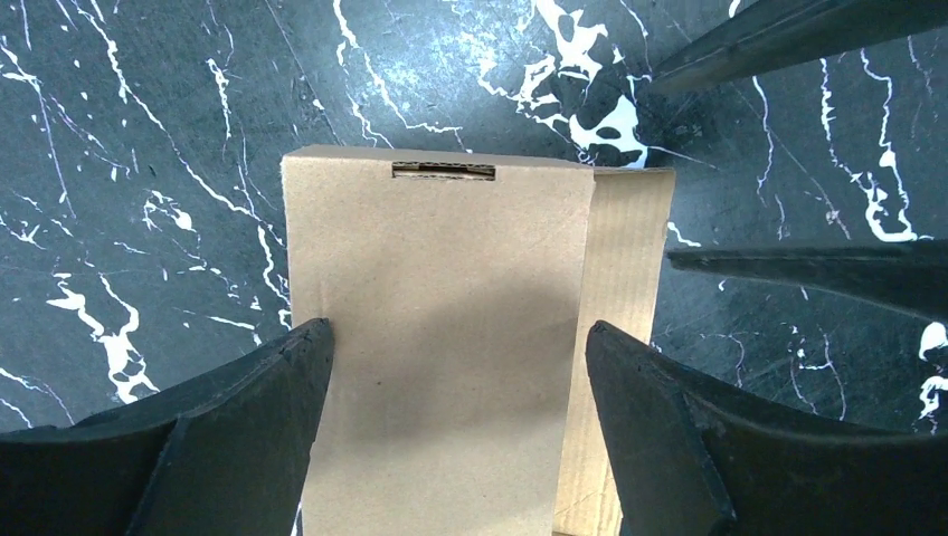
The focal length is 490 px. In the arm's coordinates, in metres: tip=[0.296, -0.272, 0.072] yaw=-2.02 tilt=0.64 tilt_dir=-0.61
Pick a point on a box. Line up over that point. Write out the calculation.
Box: pixel (443, 242)
Where the gripper would land: (456, 326)
Gap right in the image ~ -0.004 m
Gap up in the image ~ 0.027 m
Image right, in the arm's axes = (cos(yaw), sin(yaw)) = (cos(-2.02), sin(-2.02)) = (-0.434, -0.901)
Image up, in the arm's axes = (-sin(yaw), cos(yaw)) = (0.901, -0.434)
Move = gap right * image right + gap up * image up = -0.004 * (-0.434, -0.901) + 0.027 * (0.901, -0.434) = (0.026, -0.008) m
Goal = tip + move = (0.296, -0.272) + (0.026, -0.008) = (0.322, -0.280) m
Length of the move = sqrt(0.026**2 + (-0.008)**2) = 0.027 m
Lined up before moving (within 0.02 m)? 0.027 >= 0.02, so no
